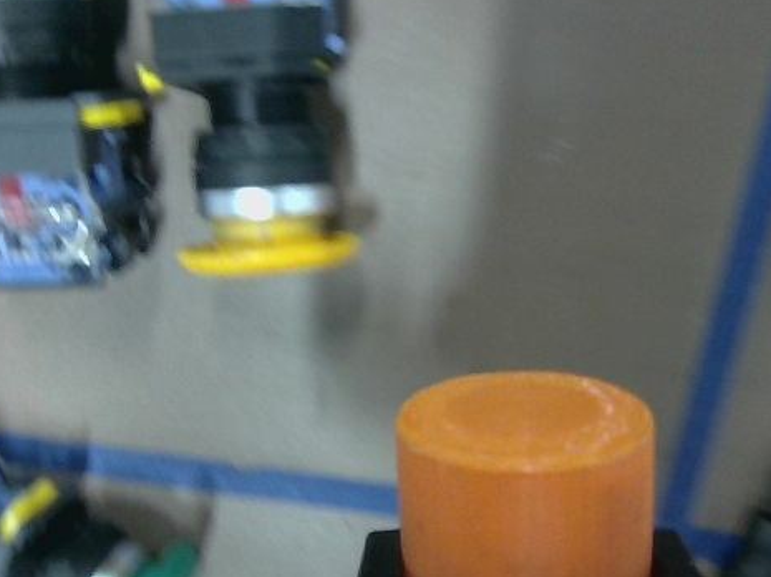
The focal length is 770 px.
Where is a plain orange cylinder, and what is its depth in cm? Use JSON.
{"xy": [526, 478], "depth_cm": 10.9}
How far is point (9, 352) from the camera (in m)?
0.201
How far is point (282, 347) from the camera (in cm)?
20.2
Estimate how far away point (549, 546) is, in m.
0.110
